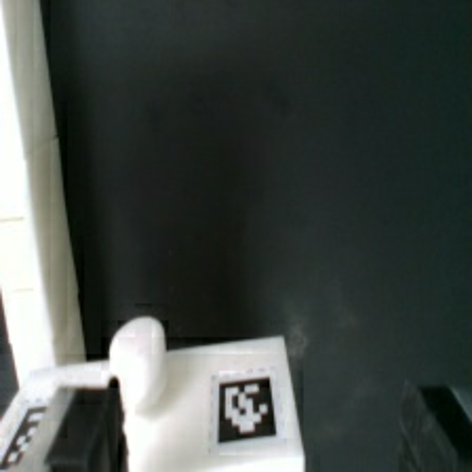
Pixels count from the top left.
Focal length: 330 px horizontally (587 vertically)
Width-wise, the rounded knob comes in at 19 millimeters.
